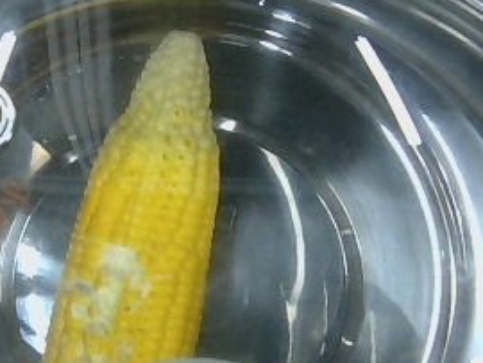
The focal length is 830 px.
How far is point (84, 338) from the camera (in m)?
0.260
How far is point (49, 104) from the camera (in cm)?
25.2
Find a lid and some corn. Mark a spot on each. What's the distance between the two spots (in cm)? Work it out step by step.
Lid: at (442, 253), depth ≈ 26.6 cm
Corn: at (133, 287), depth ≈ 25.5 cm
Gap in the image plane ≈ 9.9 cm
Depth gap = 26.6 − 25.5 = 1.1 cm
Total distance = √(gap in the image plane² + depth gap²) = √(9.9² + 1.1²) = 10.0 cm
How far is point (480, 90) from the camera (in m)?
0.214
